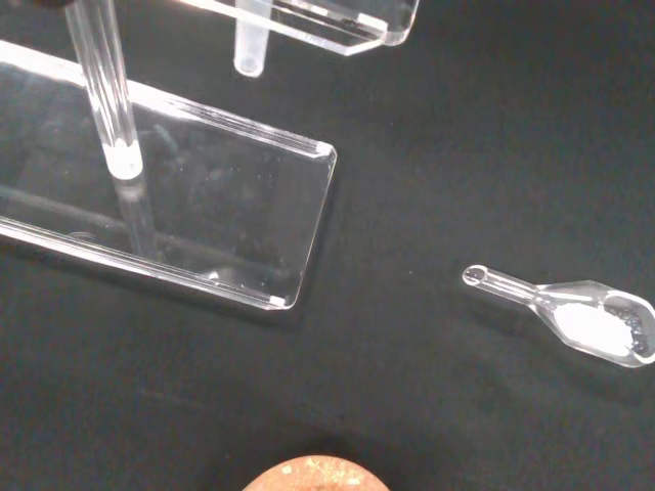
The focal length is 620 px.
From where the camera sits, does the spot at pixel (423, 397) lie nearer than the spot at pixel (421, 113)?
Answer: yes
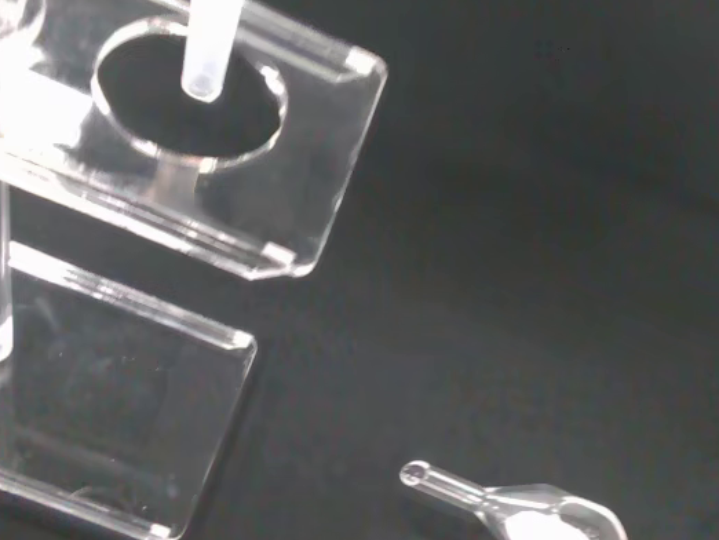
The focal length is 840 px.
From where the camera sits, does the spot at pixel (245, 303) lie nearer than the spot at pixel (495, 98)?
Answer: yes
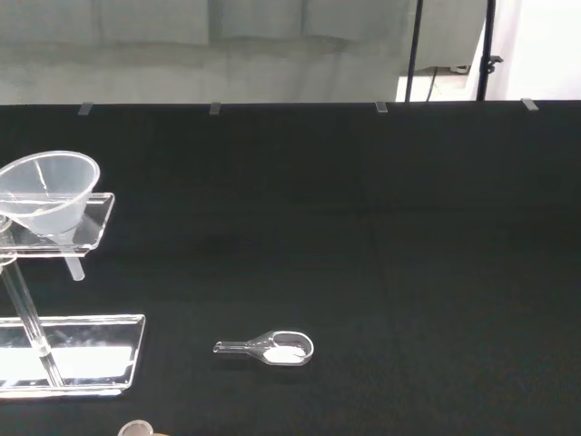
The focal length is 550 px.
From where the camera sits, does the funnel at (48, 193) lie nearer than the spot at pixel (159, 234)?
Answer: yes
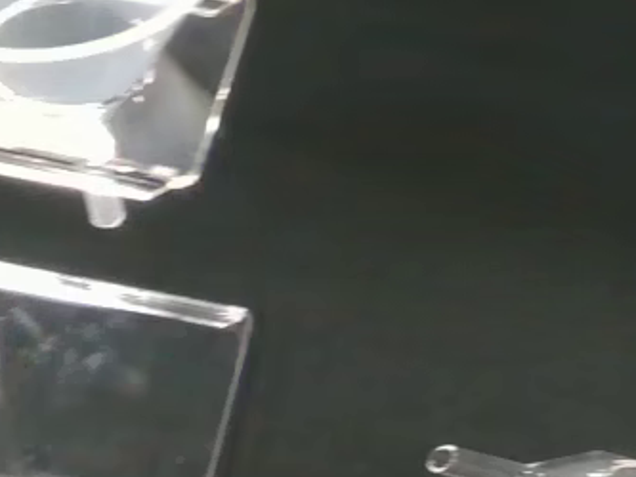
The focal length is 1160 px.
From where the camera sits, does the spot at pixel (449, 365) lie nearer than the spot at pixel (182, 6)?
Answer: no
